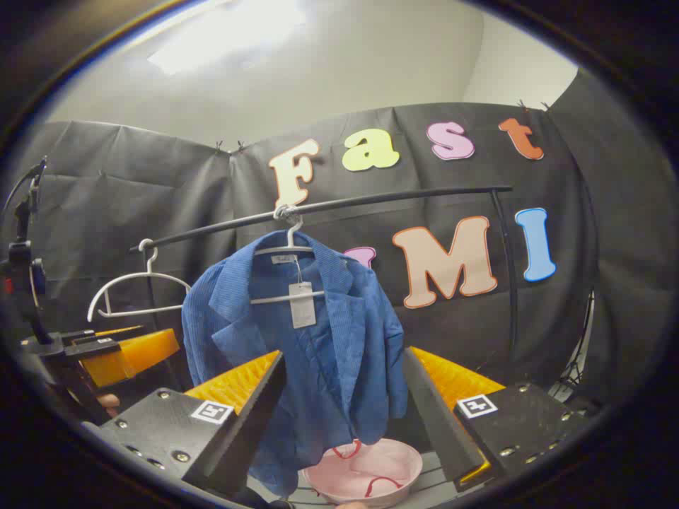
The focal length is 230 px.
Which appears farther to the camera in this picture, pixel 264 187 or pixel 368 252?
pixel 264 187

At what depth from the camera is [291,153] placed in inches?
37.81

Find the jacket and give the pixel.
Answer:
[303, 346]

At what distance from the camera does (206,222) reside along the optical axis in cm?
82.1

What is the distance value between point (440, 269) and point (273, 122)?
4.075 feet

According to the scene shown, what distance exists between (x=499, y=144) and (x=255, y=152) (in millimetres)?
1206

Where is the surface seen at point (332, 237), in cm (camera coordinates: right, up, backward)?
(-2.8, 7.4, -85.7)

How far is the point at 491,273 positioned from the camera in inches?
26.36

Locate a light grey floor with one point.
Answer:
(436, 480)

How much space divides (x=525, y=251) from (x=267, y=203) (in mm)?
1086

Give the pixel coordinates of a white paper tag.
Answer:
(303, 305)

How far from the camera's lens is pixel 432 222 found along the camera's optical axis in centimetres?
74.1

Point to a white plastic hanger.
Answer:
[286, 248]

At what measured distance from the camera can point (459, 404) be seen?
0.205 feet

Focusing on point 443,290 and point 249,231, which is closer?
point 443,290

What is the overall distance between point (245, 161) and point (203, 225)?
505 mm

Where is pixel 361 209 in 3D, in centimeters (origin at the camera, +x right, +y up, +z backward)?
(8.0, 19.0, -82.7)

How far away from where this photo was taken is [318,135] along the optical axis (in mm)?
956

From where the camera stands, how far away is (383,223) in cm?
79.1

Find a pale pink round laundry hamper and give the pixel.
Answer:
(375, 472)

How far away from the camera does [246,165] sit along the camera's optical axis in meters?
1.043
